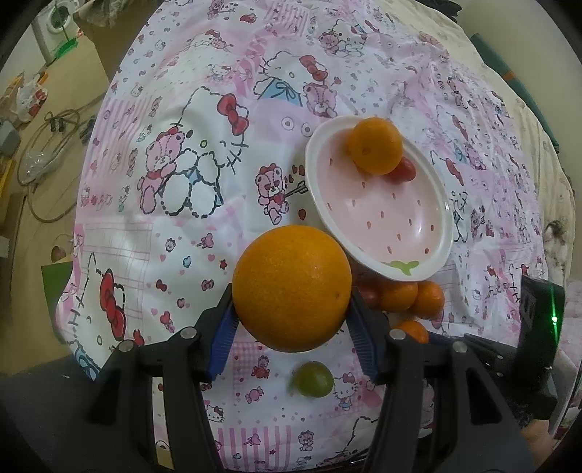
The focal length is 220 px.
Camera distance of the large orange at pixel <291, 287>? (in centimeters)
8.8 centimetres.

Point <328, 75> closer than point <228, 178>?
No.

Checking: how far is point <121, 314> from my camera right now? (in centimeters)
13.1 centimetres.

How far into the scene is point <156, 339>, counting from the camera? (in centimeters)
12.9 centimetres.

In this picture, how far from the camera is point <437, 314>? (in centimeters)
18.7 centimetres.

